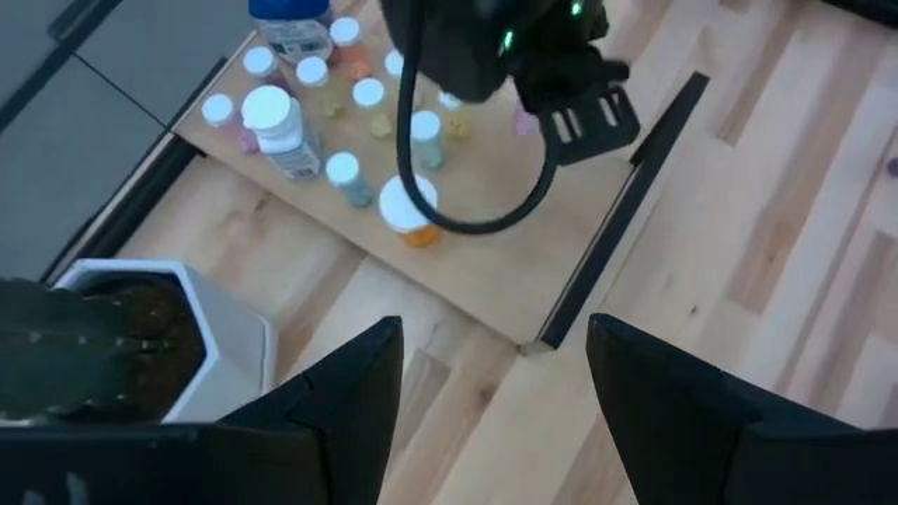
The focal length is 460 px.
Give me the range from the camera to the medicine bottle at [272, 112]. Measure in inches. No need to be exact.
14 in
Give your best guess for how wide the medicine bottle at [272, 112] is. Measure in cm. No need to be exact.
4 cm
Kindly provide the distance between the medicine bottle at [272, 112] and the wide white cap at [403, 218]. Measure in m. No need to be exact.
0.13 m
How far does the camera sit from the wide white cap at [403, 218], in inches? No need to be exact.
14 in
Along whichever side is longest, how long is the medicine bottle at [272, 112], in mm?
91 mm
